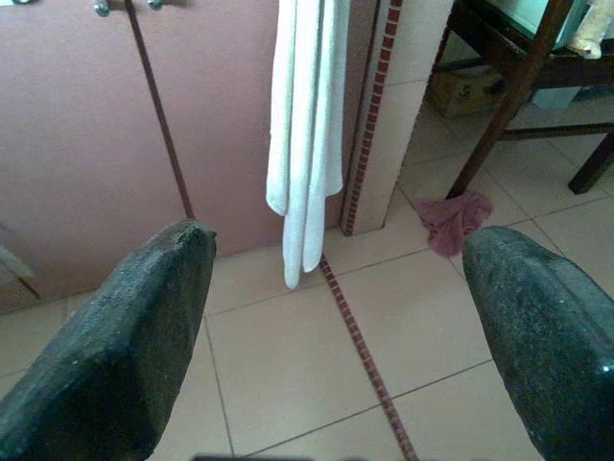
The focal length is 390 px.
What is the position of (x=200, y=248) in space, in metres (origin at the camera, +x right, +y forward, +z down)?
(-0.024, 0.088, 0.005)

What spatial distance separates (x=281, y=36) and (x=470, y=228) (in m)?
0.801

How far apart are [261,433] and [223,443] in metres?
0.073

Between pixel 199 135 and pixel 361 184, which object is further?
pixel 361 184

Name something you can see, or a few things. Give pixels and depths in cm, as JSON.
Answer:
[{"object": "floor", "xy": [408, 219], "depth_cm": 106.1}, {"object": "hanging white strips", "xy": [304, 124], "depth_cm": 53.7}]

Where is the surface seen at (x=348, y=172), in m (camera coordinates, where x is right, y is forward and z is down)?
(0.098, 0.847, -0.117)

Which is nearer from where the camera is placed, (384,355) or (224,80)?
(224,80)

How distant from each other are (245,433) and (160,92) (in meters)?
0.626

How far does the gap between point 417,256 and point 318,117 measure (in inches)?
21.92

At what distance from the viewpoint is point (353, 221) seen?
948 mm

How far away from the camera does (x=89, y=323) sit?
0.060 m

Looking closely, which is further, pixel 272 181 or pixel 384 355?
pixel 384 355

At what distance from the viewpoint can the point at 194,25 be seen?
1.682ft

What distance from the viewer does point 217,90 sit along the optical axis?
0.593m

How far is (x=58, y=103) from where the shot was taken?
531 millimetres

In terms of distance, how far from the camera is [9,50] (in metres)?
0.466

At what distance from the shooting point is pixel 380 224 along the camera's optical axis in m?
1.002

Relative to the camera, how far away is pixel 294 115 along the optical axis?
0.526 metres
